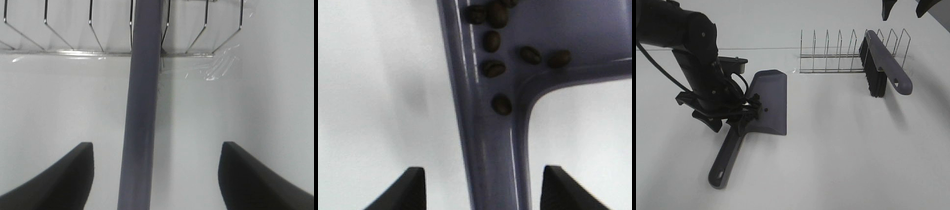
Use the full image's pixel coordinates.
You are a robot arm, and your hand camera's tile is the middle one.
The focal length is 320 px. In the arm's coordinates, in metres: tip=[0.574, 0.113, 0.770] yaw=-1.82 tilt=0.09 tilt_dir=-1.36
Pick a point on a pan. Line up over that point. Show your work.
Pan: at (593, 23)
Spot straight below the gripper: (475, 141)
Gap right in the picture ≈ 0.054 m
Gap up in the picture ≈ 0.059 m
Picture right, in the arm's axes = (cos(yaw), sin(yaw)) = (cos(-1.82), sin(-1.82)) = (-0.247, -0.969)
Picture up, in the arm's axes = (-sin(yaw), cos(yaw)) = (0.969, -0.247)
Move = gap right × picture right + gap up × picture up = 0.054 × (-0.247, -0.969) + 0.059 × (0.969, -0.247) = (0.044, -0.067) m
Target = tip + move = (0.574, 0.113) + (0.044, -0.067) = (0.618, 0.046) m
Length of the move = √(0.044² + (-0.067)²) = 0.080 m
Lined up before moving (within 0.02 m)? 0.080 ≥ 0.02, so no
